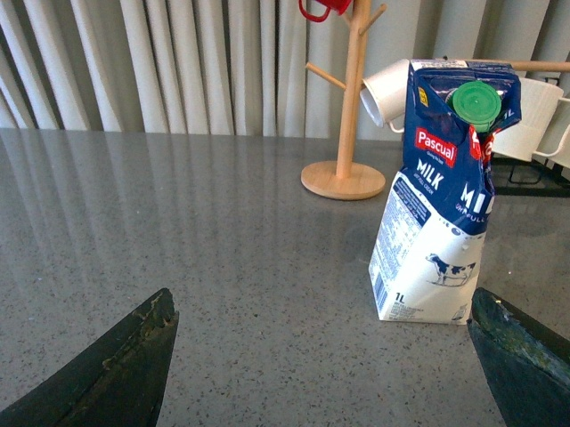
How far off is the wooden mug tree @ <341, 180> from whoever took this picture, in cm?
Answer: About 52.6 cm.
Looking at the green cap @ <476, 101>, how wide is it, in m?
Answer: About 0.029 m.
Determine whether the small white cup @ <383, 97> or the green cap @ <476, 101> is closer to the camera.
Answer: The green cap.
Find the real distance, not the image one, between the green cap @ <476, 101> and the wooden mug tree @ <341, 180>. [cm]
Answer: About 30.9 cm.
